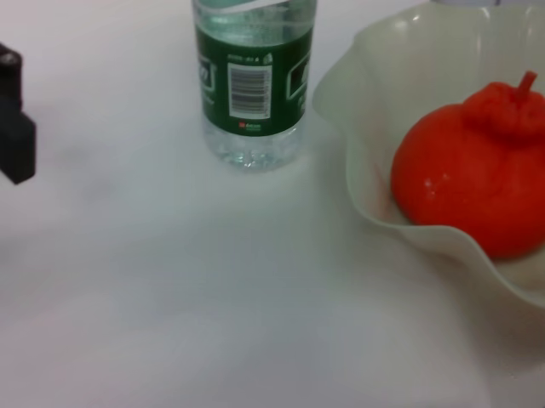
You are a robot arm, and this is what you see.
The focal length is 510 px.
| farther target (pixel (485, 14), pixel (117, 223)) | pixel (485, 14) |
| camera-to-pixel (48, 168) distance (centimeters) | 30 |
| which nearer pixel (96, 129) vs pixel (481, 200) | pixel (481, 200) |
